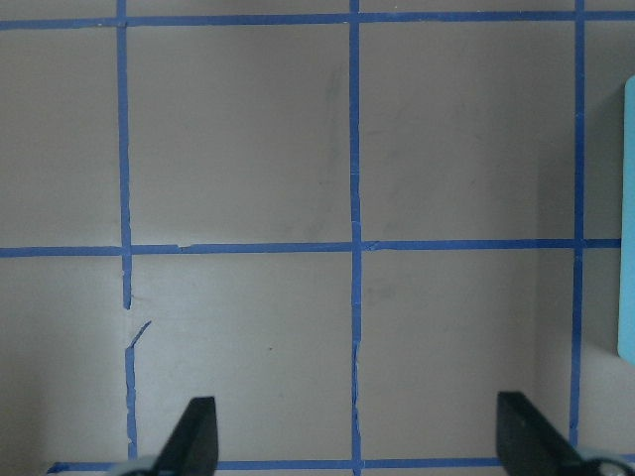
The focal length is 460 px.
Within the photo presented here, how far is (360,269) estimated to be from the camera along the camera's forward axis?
1.625 ft

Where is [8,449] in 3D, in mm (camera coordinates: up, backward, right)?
(-236, -508, -346)

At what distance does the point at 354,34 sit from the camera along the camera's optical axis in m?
0.481

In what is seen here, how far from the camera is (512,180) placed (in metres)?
0.490

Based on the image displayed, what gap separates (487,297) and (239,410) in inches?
11.65

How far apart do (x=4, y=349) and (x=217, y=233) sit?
0.268 m

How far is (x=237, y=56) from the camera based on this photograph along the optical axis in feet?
1.581

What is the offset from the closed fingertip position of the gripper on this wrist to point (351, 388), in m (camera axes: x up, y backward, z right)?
(-0.106, -0.343, 0.023)

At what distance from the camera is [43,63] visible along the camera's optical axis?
18.98 inches

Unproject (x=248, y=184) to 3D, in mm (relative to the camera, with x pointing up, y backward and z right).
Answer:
(57, -490, -75)

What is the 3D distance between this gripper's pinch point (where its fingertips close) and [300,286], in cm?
33.8

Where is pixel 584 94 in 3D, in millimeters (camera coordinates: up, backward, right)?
(151, -484, 279)

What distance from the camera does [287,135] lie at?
48.7cm

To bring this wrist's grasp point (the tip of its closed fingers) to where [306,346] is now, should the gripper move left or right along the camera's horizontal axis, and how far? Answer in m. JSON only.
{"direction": "left", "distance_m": 0.026}

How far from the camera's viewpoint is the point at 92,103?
485mm

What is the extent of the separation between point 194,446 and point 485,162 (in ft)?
1.454

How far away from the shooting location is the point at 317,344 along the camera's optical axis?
0.500m

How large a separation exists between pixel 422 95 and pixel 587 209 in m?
0.215

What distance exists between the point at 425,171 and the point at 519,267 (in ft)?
0.476

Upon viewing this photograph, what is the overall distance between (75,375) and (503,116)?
1.764ft

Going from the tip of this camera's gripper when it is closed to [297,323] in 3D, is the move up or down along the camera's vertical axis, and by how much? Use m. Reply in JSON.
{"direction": "down", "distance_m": 0.035}

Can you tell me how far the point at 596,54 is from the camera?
48.2 centimetres
